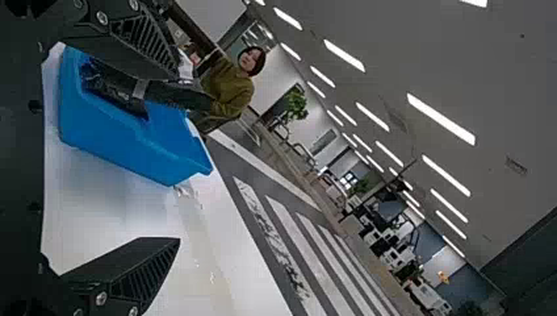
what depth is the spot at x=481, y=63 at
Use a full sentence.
From where the picture was taken, the spot at x=481, y=63 is about 2.78 metres away.
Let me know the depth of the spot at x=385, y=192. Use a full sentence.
From the viewpoint of this photo, the spot at x=385, y=192 is 7.26 metres away.
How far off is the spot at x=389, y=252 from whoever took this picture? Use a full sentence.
Seen from the camera, the spot at x=389, y=252 lies at a depth of 8.12 metres.
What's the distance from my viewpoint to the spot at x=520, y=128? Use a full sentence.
The spot at x=520, y=128 has a depth from the camera of 3.02 metres.
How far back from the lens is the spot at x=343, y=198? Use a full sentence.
The estimated depth of the spot at x=343, y=198 from the camera is 7.42 metres.
